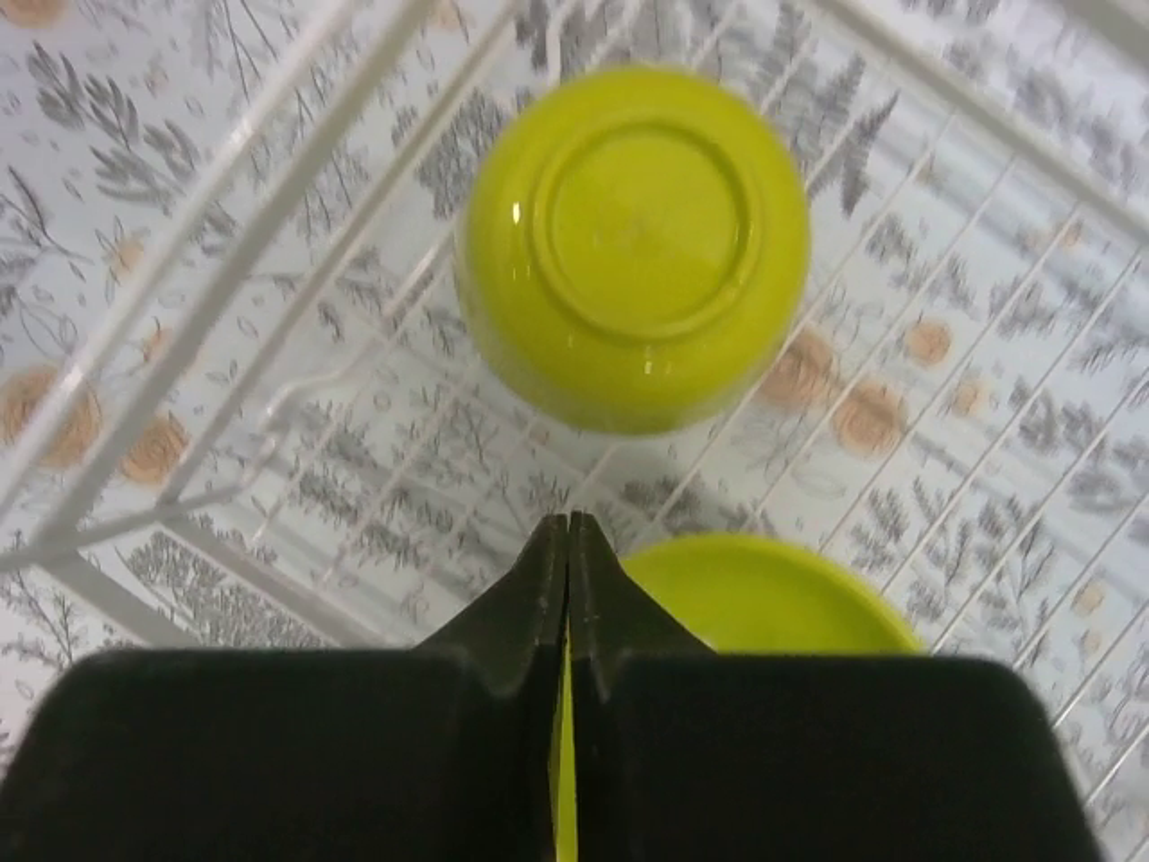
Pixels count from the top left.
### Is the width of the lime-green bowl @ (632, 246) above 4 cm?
yes

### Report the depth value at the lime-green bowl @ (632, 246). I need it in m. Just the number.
0.182

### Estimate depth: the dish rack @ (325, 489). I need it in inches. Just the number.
10.9

